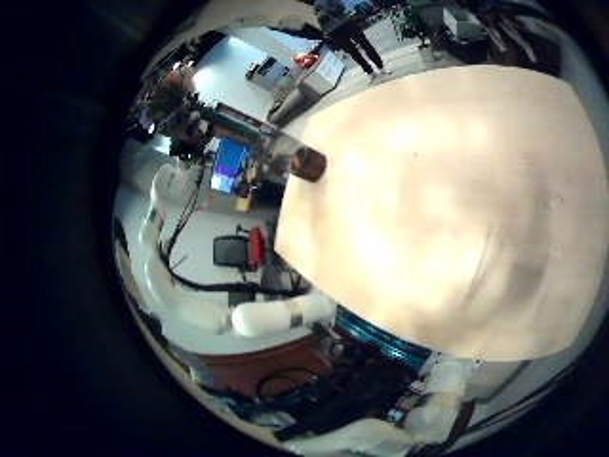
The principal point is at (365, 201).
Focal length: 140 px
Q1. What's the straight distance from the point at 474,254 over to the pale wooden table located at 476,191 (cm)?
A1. 11.8

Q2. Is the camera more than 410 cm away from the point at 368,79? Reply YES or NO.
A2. NO.

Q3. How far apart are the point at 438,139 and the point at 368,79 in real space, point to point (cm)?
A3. 216.3

